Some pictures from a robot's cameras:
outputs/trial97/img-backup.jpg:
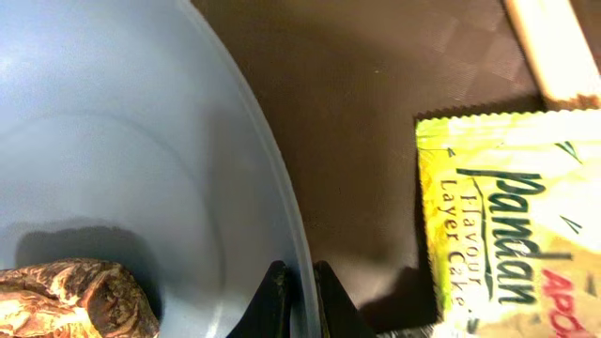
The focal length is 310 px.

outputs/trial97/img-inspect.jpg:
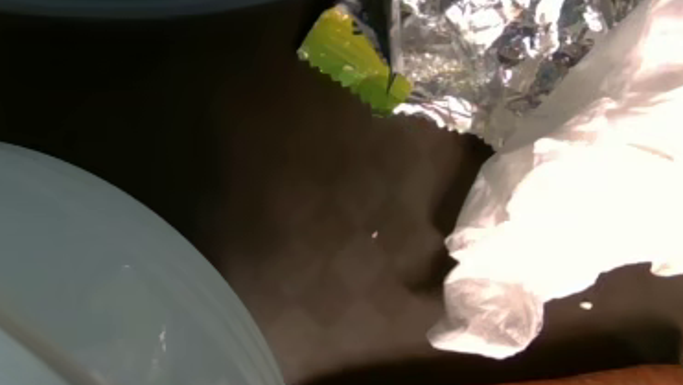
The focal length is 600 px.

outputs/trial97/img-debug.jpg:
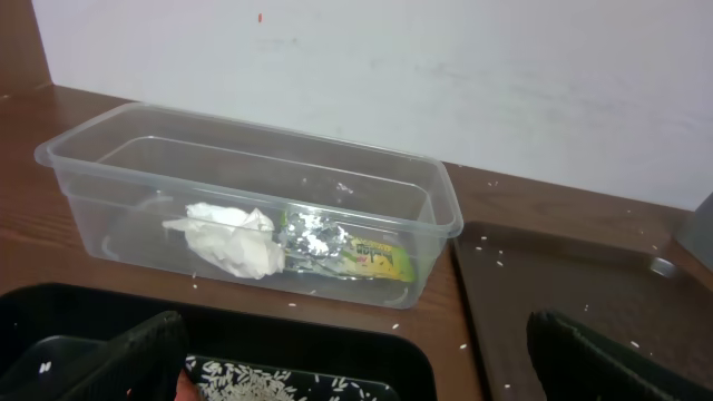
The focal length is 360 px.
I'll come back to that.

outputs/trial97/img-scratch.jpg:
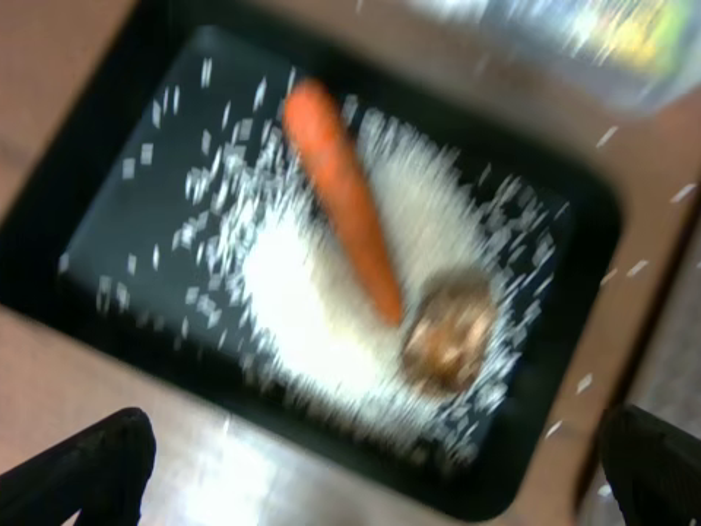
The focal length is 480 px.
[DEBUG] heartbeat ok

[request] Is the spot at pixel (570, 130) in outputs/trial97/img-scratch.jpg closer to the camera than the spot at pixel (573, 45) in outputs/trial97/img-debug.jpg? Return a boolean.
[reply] true
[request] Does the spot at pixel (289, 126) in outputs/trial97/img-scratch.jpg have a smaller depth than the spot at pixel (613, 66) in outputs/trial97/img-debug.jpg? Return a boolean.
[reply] true
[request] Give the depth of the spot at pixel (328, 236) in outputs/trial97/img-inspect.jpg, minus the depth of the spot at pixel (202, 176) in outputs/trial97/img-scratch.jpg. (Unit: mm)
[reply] -119 mm
